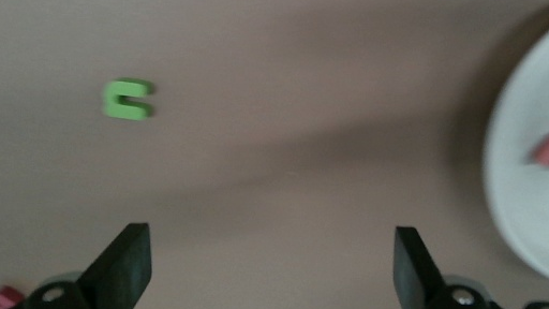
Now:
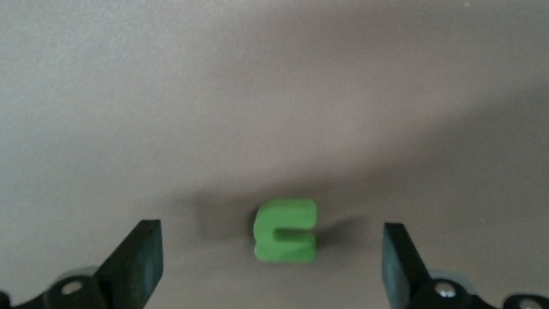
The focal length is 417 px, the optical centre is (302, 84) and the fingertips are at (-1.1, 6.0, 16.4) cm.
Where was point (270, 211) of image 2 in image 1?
[115, 84]
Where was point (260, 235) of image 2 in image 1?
[107, 98]
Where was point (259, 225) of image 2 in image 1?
[107, 92]
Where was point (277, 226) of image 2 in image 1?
[119, 94]
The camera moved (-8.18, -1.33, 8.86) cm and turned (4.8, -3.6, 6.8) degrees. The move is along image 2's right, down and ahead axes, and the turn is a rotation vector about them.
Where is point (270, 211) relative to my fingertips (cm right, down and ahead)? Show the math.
In image 1: (115, 84)
Lens distortion: small
With the camera's turn undone = (115, 84) rotated by (-4.8, 3.6, -6.8) degrees = (148, 139)
Disparity in x = 148 - 270 = -122 px
Pixels from centre = 148 - 302 = -154 px
Depth = (focal length * move right - pixels from centre * move ahead) / disparity = (417 * (-8.18) - (-154) * 8.86) / (-122) = (-3411.06 - (-1364.44)) / (-122) = -2046.62 / (-122) = 16.8 cm
Right of the camera = (x - centre x) * depth / focal length = (270 - 302) * 16.8 / 417 = -1.3 cm
Down from the camera = (y - centre y) * depth / focal length = (211 - 84) * 16.8 / 417 = 5.1 cm
Offset = (right, down, depth) - fingertips = (-1.3, 5.1, 16.8) - (-1.1, 6.0, 16.4) = (-0.2, -0.9, 0.4) cm
If I closed now, would that point be between the fingertips? maybe
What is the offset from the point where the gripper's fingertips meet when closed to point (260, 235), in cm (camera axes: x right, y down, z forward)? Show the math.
In image 1: (107, 98)
Lens distortion: small
With the camera's turn undone = (107, 98) rotated by (-4.8, 3.6, -6.8) degrees = (142, 153)
Disparity in x = 142 - 260 = -118 px
Pixels from centre = 142 - 302 = -160 px
Depth = (focal length * move right - pixels from centre * move ahead) / disparity = (417 * (-8.18) - (-160) * 8.86) / (-118) = (-3411.06 - (-1417.6)) / (-118) = -1993.46 / (-118) = 16.9 cm
Right of the camera = (x - centre x) * depth / focal length = (260 - 302) * 16.9 / 417 = -1.7 cm
Down from the camera = (y - centre y) * depth / focal length = (235 - 84) * 16.9 / 417 = 6.1 cm
Offset = (right, down, depth) - fingertips = (-1.7, 6.1, 16.9) - (-1.1, 6.0, 16.4) = (-0.6, 0.1, 0.5) cm
If I closed now, would that point be between the fingertips? maybe
